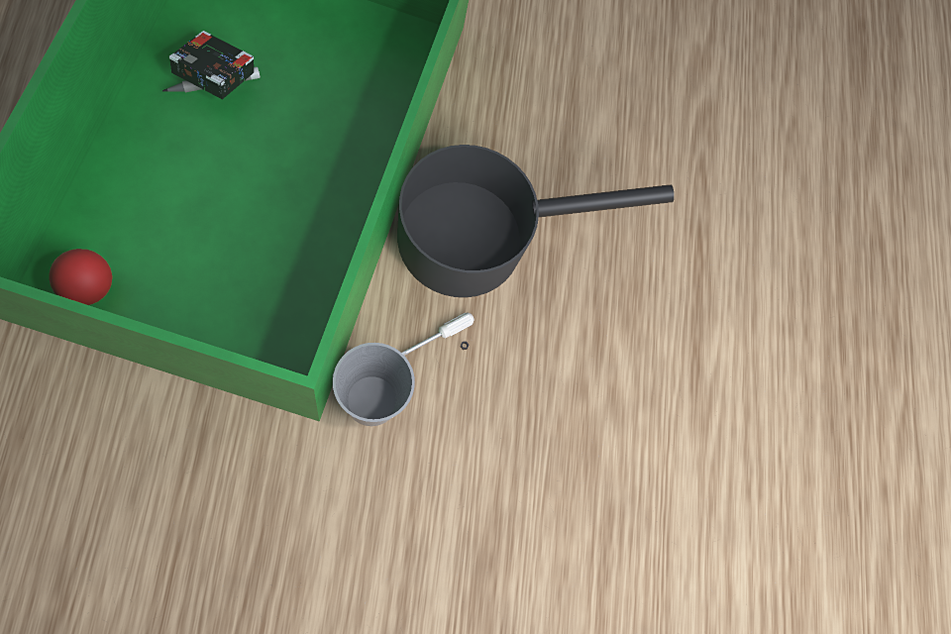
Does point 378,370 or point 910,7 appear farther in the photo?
point 910,7

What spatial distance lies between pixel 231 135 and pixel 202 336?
0.275 metres

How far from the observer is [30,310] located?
0.895 m

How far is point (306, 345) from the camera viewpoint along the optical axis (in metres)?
1.031

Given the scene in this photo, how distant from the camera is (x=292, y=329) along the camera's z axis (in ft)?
3.395

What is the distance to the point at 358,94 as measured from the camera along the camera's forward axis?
1.149m

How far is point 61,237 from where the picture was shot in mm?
1030

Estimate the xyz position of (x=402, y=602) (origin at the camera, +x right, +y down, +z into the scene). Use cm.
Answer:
(-8.3, 32.4, 95.8)

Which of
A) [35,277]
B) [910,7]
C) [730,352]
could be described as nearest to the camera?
[35,277]

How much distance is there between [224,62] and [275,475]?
52.6 centimetres

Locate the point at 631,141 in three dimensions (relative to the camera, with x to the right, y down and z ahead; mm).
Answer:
(220, -248, 1191)

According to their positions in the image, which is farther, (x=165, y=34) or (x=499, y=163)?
(x=165, y=34)

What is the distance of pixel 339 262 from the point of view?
42.14 inches

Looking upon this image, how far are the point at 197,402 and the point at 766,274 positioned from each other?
0.759 m

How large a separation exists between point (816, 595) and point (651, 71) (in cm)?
74.4

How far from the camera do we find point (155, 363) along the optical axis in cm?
96.5

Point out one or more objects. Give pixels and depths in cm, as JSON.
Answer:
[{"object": "pot", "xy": [482, 217], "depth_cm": 111.7}, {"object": "box", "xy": [212, 64], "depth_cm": 107.3}]

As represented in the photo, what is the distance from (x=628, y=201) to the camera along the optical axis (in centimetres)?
103.2
